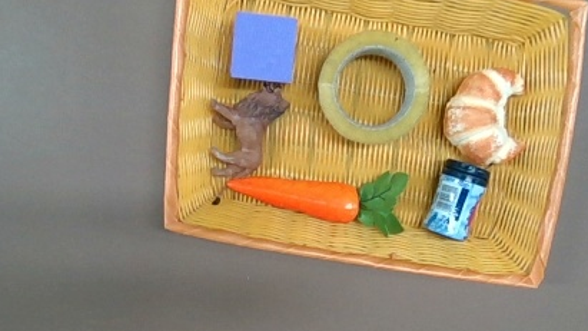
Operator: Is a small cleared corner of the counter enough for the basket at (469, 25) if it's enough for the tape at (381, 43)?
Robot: No.
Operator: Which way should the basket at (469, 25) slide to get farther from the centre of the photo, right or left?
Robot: Right.
